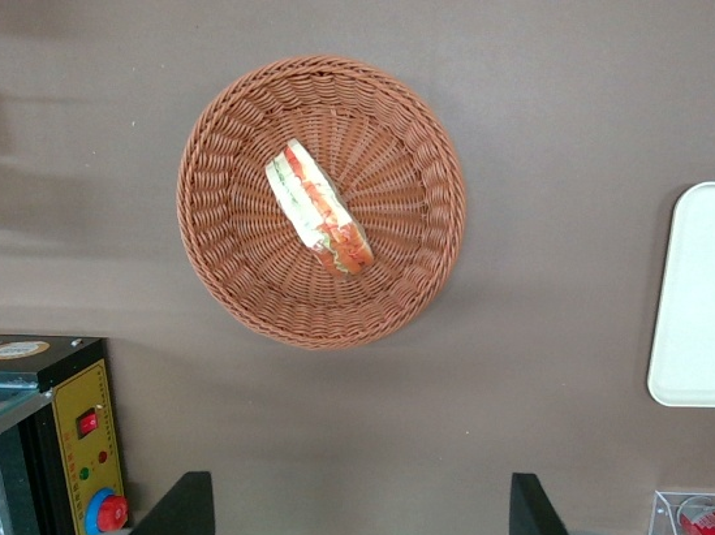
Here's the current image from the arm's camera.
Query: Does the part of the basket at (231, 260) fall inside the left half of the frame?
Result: yes
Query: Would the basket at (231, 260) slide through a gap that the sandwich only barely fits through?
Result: no
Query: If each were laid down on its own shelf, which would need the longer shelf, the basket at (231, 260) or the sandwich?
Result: the basket
